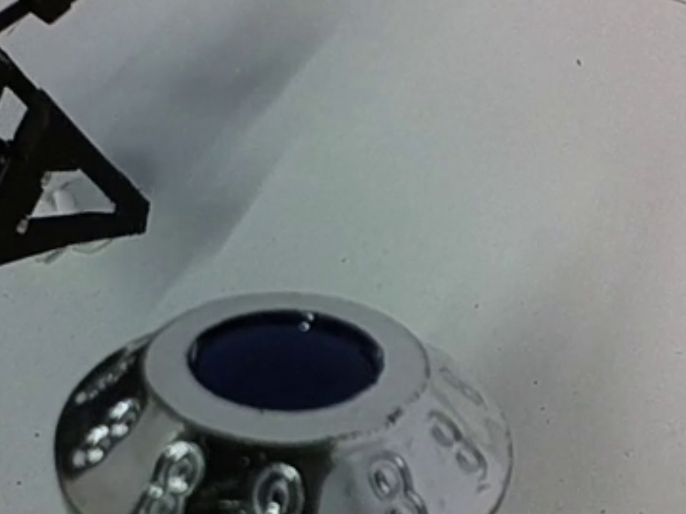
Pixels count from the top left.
lens-to-white table at pixel [593, 212] distance: 33.0 centimetres
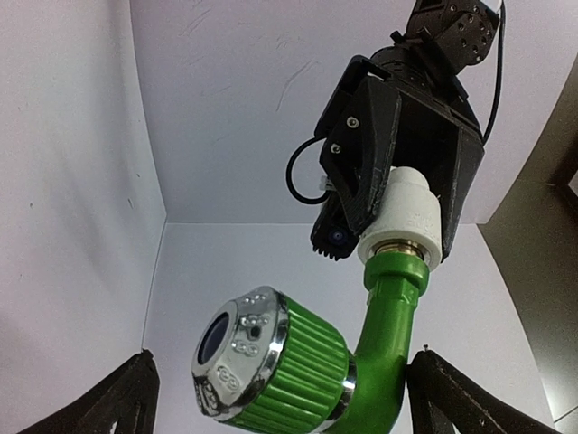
lens-to-fitting at pixel [406, 221] distance: 11.8 centimetres
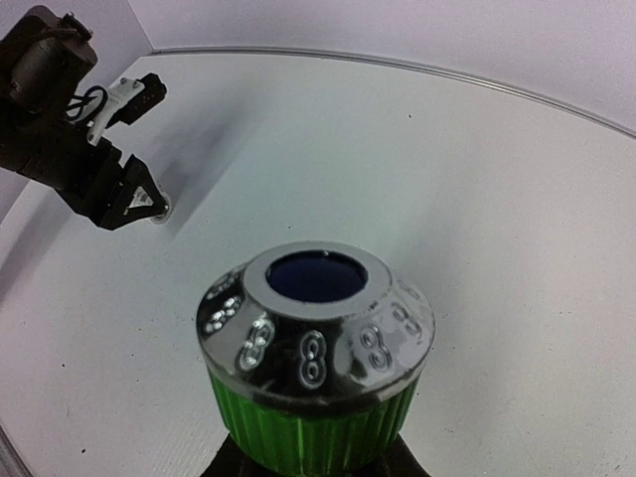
lens-to-chrome cap at pixel [316, 348] distance: 4.9 centimetres
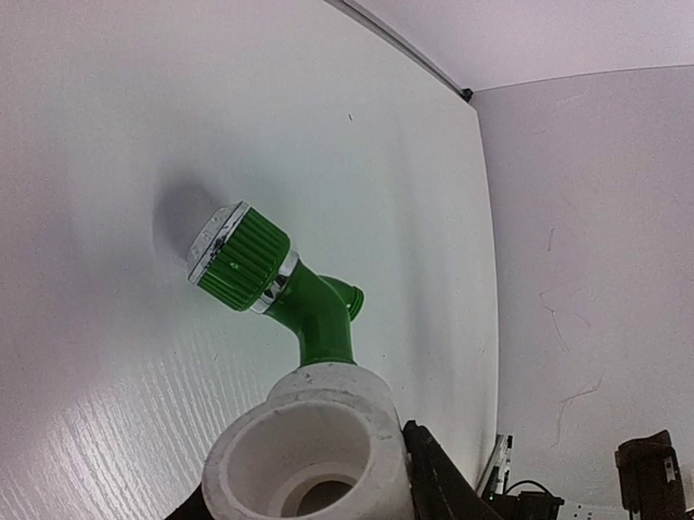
lens-to-point at [599, 394] distance: 58.7 centimetres
